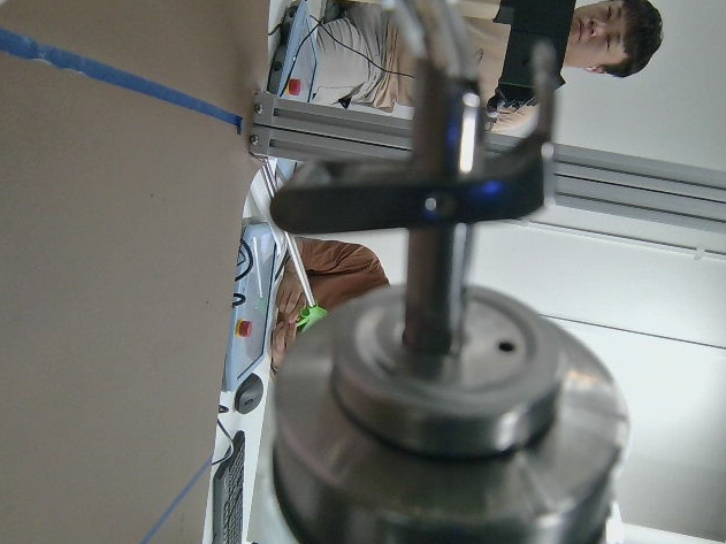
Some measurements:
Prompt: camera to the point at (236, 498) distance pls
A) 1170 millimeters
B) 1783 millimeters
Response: A) 1170 millimeters

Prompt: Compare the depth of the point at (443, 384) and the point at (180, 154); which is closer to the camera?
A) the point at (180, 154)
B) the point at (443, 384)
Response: B) the point at (443, 384)

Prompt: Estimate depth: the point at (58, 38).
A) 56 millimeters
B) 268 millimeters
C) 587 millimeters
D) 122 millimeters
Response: B) 268 millimeters

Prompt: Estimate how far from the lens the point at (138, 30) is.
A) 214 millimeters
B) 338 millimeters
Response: B) 338 millimeters

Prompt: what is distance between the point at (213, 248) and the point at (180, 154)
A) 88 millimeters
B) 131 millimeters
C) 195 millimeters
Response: B) 131 millimeters

